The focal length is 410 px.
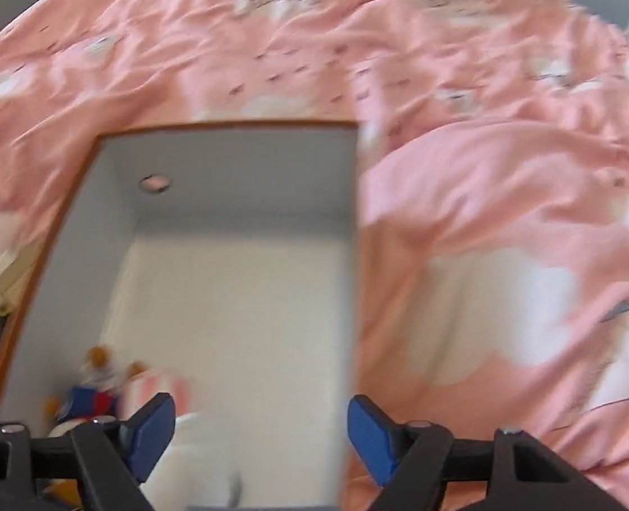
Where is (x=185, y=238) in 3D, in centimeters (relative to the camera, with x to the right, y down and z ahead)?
(-12.2, -1.8, 38.8)

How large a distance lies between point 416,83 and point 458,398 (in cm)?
42.6

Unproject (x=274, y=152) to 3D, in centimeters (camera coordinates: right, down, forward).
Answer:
(-3.1, -8.6, 34.3)

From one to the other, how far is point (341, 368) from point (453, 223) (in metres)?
0.160

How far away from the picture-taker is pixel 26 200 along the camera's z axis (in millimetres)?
379

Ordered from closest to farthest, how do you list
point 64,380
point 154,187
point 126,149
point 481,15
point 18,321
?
point 18,321
point 64,380
point 126,149
point 154,187
point 481,15

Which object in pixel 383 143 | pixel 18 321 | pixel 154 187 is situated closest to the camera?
pixel 18 321

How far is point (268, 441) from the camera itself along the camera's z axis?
0.291 m

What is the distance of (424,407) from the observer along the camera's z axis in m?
0.265

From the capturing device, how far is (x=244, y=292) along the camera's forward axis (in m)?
0.361

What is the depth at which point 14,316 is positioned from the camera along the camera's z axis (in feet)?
0.739

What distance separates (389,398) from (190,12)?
0.627 m

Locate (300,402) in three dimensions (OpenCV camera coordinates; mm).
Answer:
(-10, 112, 310)

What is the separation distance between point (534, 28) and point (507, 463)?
36.38 inches

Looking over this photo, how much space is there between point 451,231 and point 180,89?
344 mm

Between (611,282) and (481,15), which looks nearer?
(611,282)

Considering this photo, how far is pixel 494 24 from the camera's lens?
678 millimetres

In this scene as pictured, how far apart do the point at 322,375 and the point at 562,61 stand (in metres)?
0.712

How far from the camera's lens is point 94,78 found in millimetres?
466

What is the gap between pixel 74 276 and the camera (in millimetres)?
288

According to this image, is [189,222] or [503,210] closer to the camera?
[503,210]

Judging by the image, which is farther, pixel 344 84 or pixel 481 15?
pixel 481 15

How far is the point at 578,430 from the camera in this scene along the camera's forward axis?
0.701 feet
